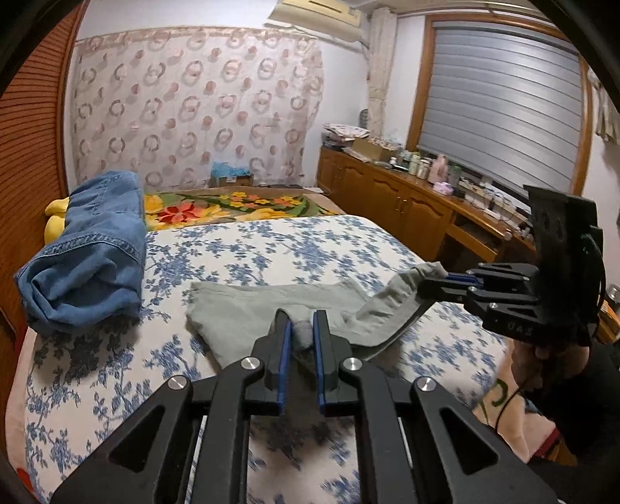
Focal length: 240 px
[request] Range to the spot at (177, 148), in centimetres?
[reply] I'd say 164.7 centimetres.
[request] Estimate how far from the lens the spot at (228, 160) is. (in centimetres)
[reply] That's 192.3 centimetres.
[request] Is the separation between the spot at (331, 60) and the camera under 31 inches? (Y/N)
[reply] N
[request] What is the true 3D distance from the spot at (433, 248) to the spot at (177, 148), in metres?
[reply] Close to 2.086 metres.
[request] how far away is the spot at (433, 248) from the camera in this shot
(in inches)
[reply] About 54.1 inches from the camera.
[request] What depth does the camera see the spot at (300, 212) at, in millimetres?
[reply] It's roughly 1290 millimetres from the lens.
